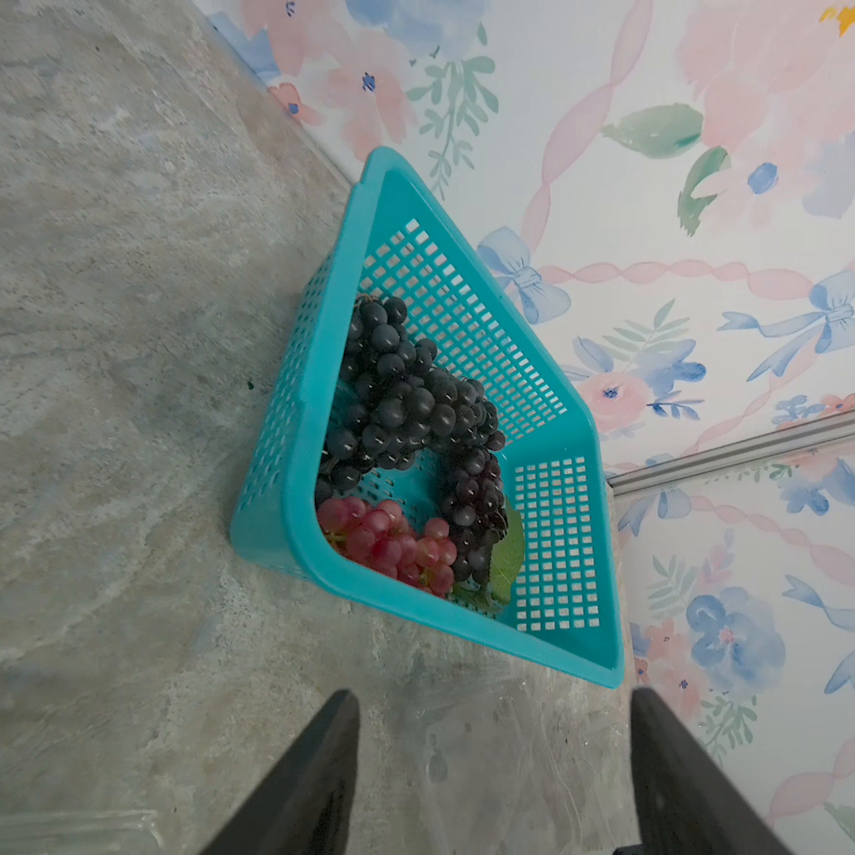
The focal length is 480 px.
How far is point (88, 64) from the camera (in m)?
0.258
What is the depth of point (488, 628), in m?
0.252
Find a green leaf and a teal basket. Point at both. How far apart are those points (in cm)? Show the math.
Green leaf: pixel (657, 132), depth ≈ 43.5 cm
Teal basket: pixel (405, 254), depth ≈ 34.7 cm
Difference in the image plane ≈ 25.2 cm
Depth difference = 43.5 − 34.7 = 8.8 cm
Total distance = √(difference in the image plane² + depth difference²) = √(25.2² + 8.8²) = 26.7 cm
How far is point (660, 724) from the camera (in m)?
0.081
